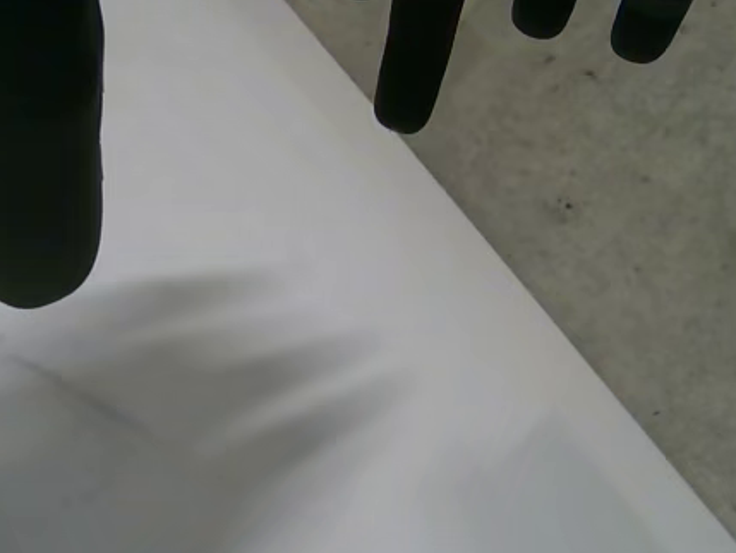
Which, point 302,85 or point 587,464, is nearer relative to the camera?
point 587,464

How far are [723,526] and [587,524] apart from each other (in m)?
0.282

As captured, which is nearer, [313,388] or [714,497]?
[313,388]

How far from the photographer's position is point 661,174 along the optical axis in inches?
23.01

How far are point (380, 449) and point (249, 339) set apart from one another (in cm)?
7.0

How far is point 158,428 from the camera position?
0.201m

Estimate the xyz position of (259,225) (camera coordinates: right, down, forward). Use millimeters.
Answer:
(-53, -25, 331)

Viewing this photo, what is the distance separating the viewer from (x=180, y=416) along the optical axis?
0.691ft

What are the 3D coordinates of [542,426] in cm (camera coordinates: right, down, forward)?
(10.7, 9.2, 42.5)

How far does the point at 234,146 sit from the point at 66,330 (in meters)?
0.194

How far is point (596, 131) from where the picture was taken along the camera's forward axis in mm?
605

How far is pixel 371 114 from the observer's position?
2.155ft

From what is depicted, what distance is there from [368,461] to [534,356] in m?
0.280

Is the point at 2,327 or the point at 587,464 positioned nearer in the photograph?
the point at 2,327

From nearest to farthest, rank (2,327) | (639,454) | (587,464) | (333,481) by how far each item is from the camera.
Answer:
(2,327) < (333,481) < (587,464) < (639,454)

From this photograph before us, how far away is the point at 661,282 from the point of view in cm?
59.1

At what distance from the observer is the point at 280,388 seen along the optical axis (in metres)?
0.257

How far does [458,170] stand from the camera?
2.178ft

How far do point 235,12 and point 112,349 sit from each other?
41.8 cm

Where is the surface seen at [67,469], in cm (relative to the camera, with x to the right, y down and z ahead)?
(-7.7, 5.0, 17.0)

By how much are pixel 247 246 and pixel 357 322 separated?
68mm

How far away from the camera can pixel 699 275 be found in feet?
1.896

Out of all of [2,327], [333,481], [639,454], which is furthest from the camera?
[639,454]
